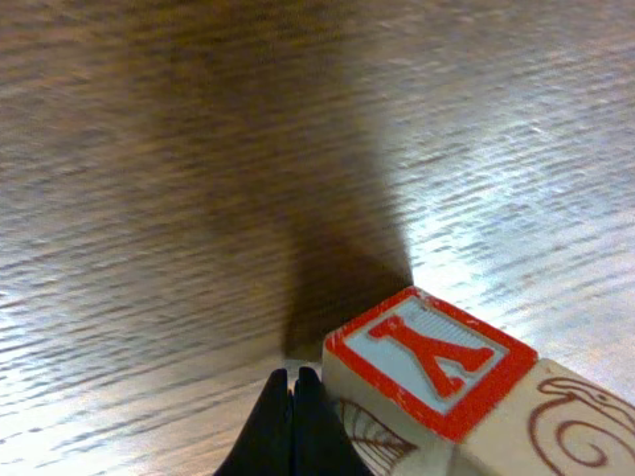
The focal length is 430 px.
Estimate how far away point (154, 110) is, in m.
0.067
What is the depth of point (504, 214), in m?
0.097
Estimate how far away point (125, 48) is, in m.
0.062
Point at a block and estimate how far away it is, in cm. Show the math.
Position in the image: (422, 368)
Endpoints: (346, 325), (472, 427)
Size in pixels = √((472 − 346)² + (427 − 325)²) = 162 px
True size ≈ 3.0 cm
Depth = focal length × true size / size in pixels = 430 × 3.0 / 162 = 8.0 cm
